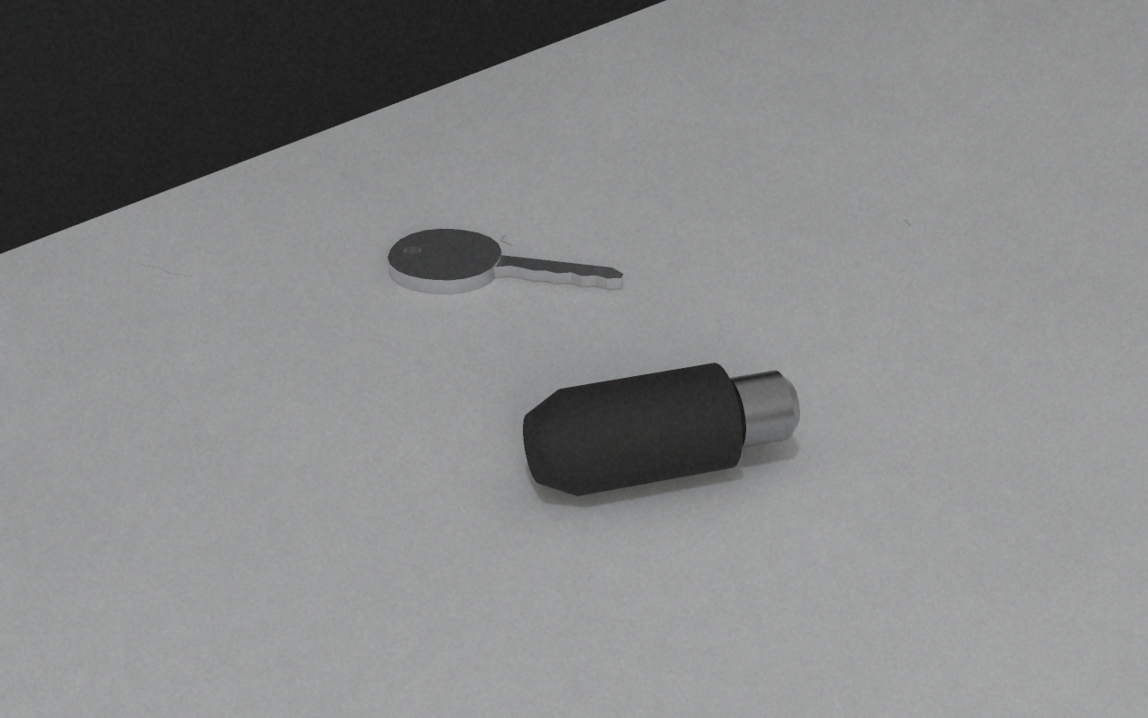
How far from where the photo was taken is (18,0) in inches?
29.45

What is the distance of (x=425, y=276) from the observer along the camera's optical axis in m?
0.483

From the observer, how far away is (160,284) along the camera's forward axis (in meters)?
0.487

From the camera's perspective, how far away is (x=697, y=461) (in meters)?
0.410

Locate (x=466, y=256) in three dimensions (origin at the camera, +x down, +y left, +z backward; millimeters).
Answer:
(-23, 24, -491)

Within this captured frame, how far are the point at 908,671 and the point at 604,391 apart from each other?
7.9 centimetres

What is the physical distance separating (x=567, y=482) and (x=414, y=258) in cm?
10.3

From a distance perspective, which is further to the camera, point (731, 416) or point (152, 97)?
point (152, 97)

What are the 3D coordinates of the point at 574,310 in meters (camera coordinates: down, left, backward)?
(-0.011, 0.000, -0.477)

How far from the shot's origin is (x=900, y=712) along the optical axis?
35.8 cm

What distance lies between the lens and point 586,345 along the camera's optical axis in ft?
1.519

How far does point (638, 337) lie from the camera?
466 mm

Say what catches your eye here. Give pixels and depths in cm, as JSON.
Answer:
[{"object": "key", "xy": [478, 264], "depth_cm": 48.8}]

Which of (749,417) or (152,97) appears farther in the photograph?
(152,97)

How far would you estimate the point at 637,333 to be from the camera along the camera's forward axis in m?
0.468

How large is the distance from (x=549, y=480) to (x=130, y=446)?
0.086 metres

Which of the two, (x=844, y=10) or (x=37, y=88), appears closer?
(x=844, y=10)

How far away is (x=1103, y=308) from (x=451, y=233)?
14.7cm
